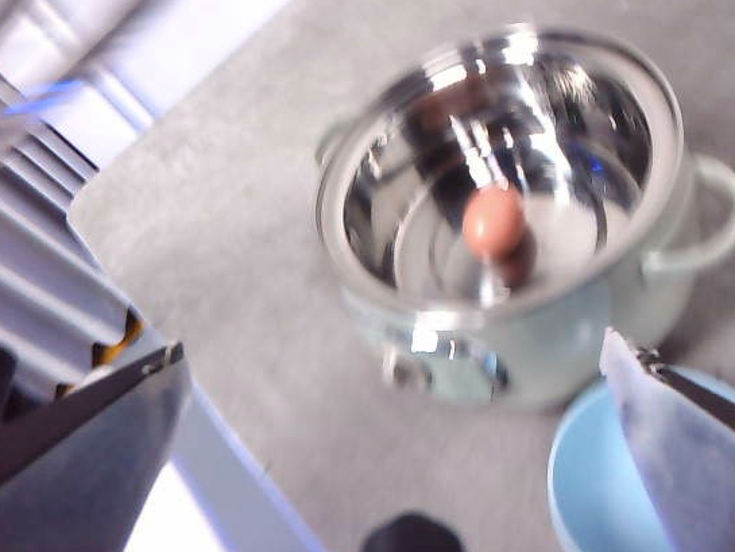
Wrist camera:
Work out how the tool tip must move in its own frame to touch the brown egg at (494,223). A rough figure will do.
6cm to the right, 6cm down, 27cm forward
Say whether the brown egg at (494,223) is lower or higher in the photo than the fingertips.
Higher
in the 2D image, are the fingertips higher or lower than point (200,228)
Lower
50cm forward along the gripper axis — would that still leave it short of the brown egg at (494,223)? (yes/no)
No
